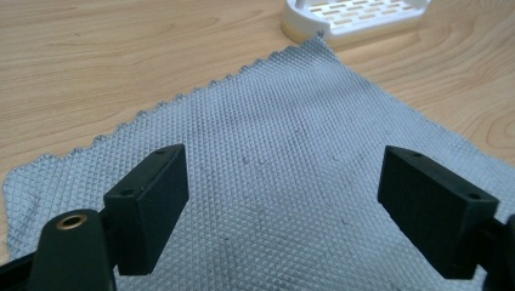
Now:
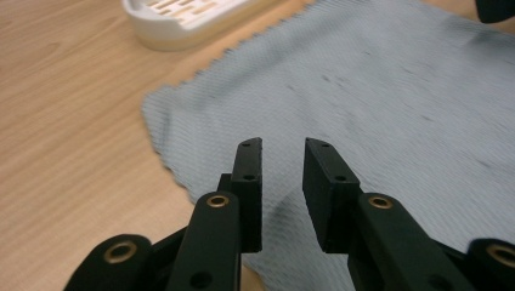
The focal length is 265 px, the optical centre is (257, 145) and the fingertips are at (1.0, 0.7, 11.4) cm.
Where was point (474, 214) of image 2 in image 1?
out of view
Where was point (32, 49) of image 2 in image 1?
[197, 17]
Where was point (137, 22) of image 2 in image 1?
[297, 18]
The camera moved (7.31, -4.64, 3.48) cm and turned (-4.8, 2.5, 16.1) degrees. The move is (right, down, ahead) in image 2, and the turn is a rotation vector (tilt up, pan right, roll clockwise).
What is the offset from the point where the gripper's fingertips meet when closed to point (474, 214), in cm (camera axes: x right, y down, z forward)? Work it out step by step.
Same point in image 1: out of view, so can't triangulate
Depth by eye ≈ 12.3 cm
Right of the camera = (x - centre x) × depth / focal length = (474 - 257) × 12.3 / 265 = 10.1 cm
Down from the camera = (y - centre y) × depth / focal length = (214 - 145) × 12.3 / 265 = 3.2 cm
Offset = (right, down, depth) - fingertips = (10.1, 3.2, 12.3) - (1.0, 0.7, 11.4) = (9.1, 2.5, 0.9) cm
Between the fingers? no
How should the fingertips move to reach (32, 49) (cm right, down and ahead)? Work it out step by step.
Same point in image 1: (197, 17)
Lens distortion: small
With the camera's turn undone = (197, 17) rotated by (4.8, -2.5, -16.1) degrees = (144, 12)
Shift in x = 144 - 32 = 112 px
Pixels from centre = 144 - 257 = -113 px
Depth = (focal length × move right - pixels from centre × move ahead) / shift = (265 × 7.31 - (-113) × 3.48) / 112 = (1937.15 - (-393.24)) / 112 = 2330.39 / 112 = 20.8 cm
Right of the camera ≈ -17.9 cm
Down from the camera ≈ -7.7 cm
Offset = (right, down, depth) - fingertips = (-17.9, -7.7, 20.8) - (1.0, 0.7, 11.4) = (-18.9, -8.4, 9.4) cm
Between the fingers? no
